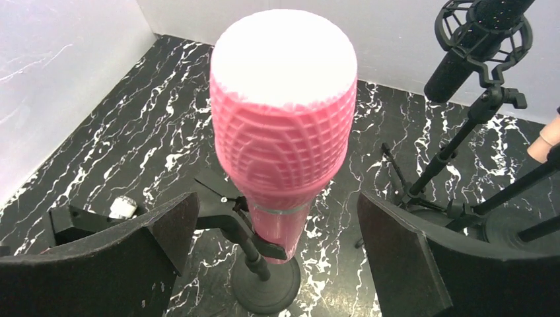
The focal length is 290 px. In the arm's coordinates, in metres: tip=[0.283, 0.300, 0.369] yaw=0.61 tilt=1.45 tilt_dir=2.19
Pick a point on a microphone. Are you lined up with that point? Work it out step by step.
Microphone: pixel (284, 63)
Spot straight below the gripper: (276, 198)
Error right in the picture: about 0.010 m
Error up in the picture: about -0.009 m, after correcting for the viewing angle (in raw pixels, the point is above the landing spot)
Picture right, in the arm's axes = (cos(yaw), sin(yaw)) = (cos(0.61), sin(0.61)) = (0.820, 0.573)
Picture up, in the arm's axes = (-sin(yaw), cos(yaw)) = (-0.573, 0.820)
Move = error right * picture right + error up * picture up = 0.010 * (0.820, 0.573) + (-0.009) * (-0.573, 0.820) = (0.013, -0.002) m
Goal = tip + move = (0.283, 0.300) + (0.013, -0.002) = (0.296, 0.298) m
Distance to move = sqrt(0.013^2 + (-0.002)^2) = 0.013 m
Lined up (within 0.02 m)? 0.013 < 0.02, so yes
